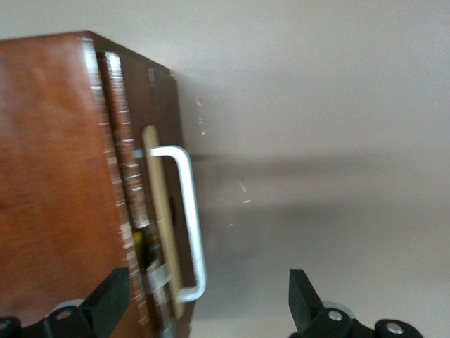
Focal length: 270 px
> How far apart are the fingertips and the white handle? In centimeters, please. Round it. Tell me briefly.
About 14 centimetres straight-line.
